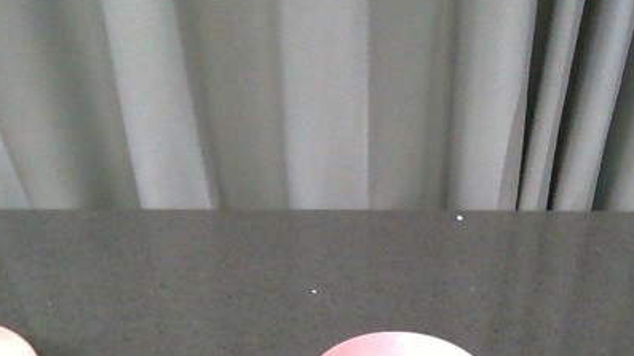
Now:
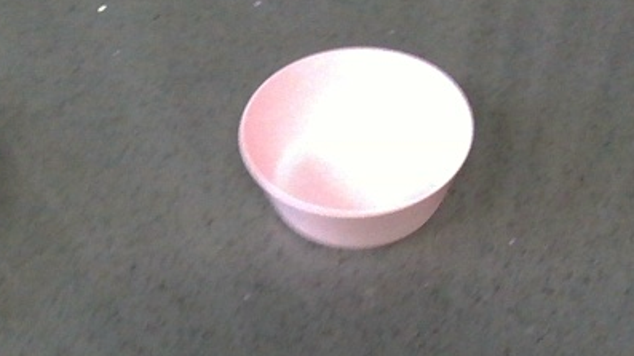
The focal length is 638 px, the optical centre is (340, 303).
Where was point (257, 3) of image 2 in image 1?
[313, 291]
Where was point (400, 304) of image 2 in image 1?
out of view
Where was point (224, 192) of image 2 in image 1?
out of view
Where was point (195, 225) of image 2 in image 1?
out of view
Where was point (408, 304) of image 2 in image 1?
out of view
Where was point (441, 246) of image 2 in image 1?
out of view
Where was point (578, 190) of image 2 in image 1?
out of view
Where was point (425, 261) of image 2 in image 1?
out of view
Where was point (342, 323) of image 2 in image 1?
out of view
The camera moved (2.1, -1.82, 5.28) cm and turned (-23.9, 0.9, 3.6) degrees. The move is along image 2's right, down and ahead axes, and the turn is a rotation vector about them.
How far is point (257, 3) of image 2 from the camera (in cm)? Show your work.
In image 1: (313, 291)
Lens distortion: small
Without the rotation = (313, 291) rotated by (23.9, -0.9, -3.6) degrees = (290, 8)
Shift in x = 290 - 257 = 33 px
Pixels from centre = 290 - 340 = -50 px
Depth = (focal length * move right - pixels from centre * move ahead) / shift = (638 * 2.1 - (-50) * 5.28) / 33 = (1339.8 - (-264)) / 33 = 1603.8 / 33 = 48.6 cm
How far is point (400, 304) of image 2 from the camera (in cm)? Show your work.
In image 1: out of view, so can't triangulate
Estimated depth: about 32.3 cm
